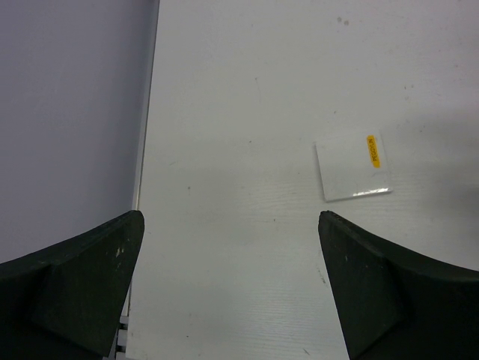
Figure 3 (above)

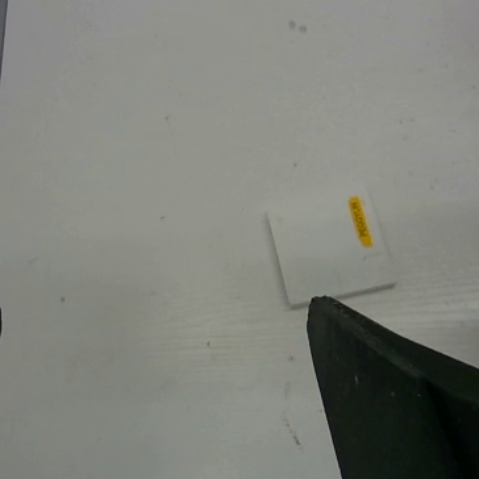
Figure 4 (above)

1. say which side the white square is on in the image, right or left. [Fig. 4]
right
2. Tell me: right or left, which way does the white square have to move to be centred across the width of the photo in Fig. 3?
left
